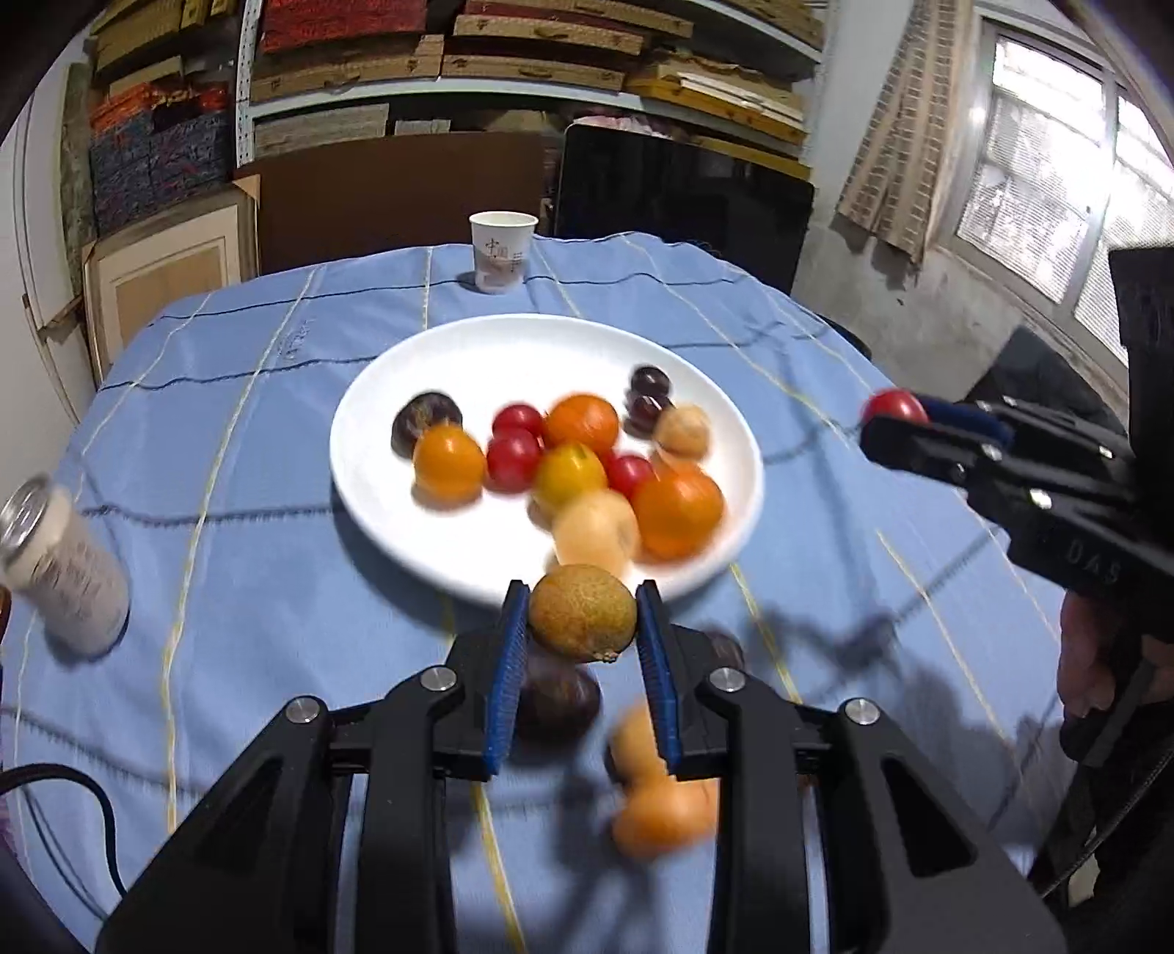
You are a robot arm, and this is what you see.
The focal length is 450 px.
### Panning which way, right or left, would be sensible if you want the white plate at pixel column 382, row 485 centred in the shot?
Left

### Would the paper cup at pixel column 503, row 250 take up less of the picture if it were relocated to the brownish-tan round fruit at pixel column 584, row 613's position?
No

